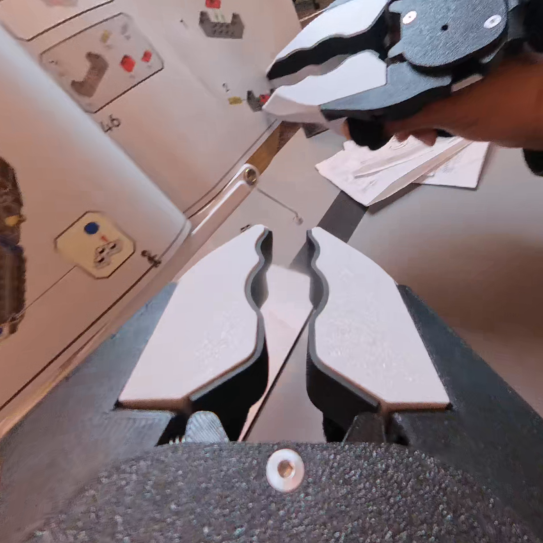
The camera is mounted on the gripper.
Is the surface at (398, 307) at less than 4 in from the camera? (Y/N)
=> Y.
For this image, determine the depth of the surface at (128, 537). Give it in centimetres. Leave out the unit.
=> 5
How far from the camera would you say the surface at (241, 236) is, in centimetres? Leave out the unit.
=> 12
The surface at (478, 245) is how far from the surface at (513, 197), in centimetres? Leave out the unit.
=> 8
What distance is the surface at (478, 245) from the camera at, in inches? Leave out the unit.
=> 12
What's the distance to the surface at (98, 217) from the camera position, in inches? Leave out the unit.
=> 6
